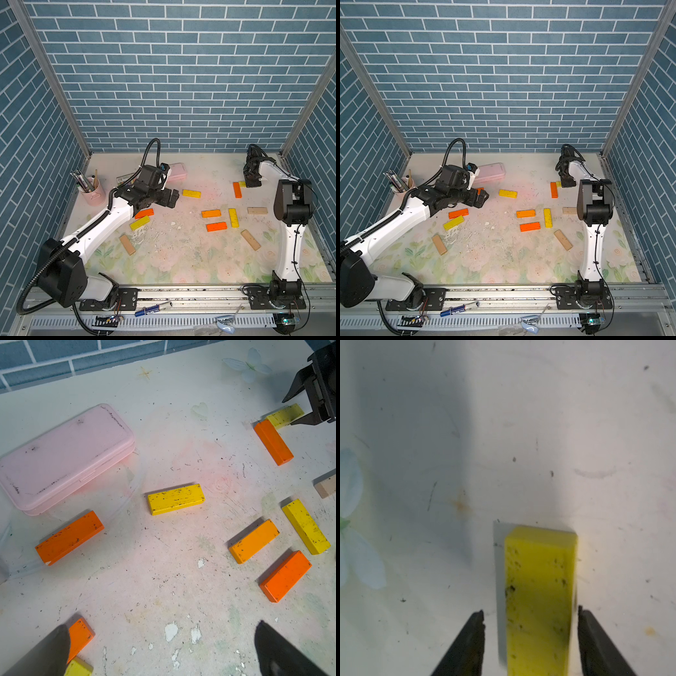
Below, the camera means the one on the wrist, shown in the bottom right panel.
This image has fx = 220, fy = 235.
Prompt: Looking through the gripper camera, what's the vertical distance between the gripper's aim line and the yellow block at [540, 580] (centimeters)? Round it.
Response: Up: 2cm.

Prompt: What's the depth of the yellow block at [540, 580] in this frame (centimeters)? Round it.
Response: 9cm.

